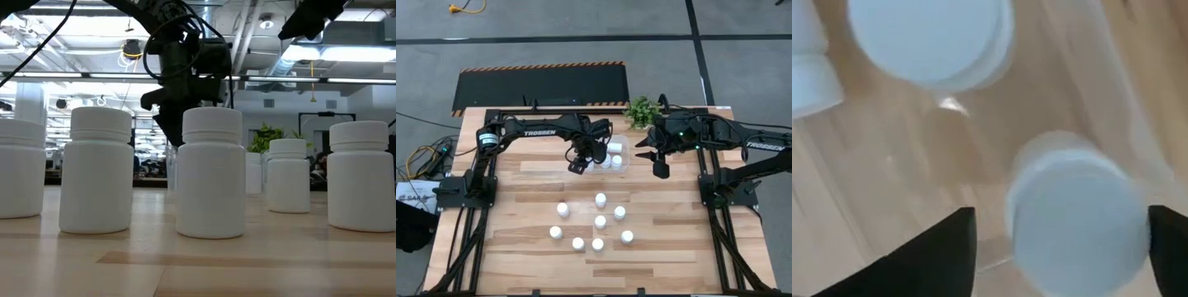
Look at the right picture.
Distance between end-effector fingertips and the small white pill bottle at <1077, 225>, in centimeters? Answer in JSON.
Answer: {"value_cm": 0.7}
